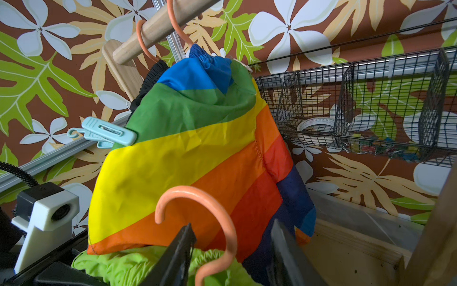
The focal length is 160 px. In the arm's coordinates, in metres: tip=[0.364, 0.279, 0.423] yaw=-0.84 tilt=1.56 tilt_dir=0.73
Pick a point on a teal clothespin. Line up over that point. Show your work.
Teal clothespin: at (99, 130)
Where the gripper would land: (236, 235)
Offset right in the picture ≈ -0.110 m
Offset up in the picture ≈ 0.074 m
Picture right, in the arm's axes = (cos(yaw), sin(yaw)) = (cos(-0.84), sin(-0.84)) = (0.667, -0.745)
Picture up, in the arm's axes = (-sin(yaw), cos(yaw)) = (0.745, 0.667)
Move = offset right × picture right + offset up × picture up = -0.110 × (0.667, -0.745) + 0.074 × (0.745, 0.667) = (-0.018, 0.131) m
Goal = tip + move = (0.364, 0.279) + (-0.018, 0.131) = (0.346, 0.410) m
Distance to move = √((-0.018)² + 0.131²) = 0.132 m
Already lined up (within 0.02 m)? 0.132 ≥ 0.02, so no
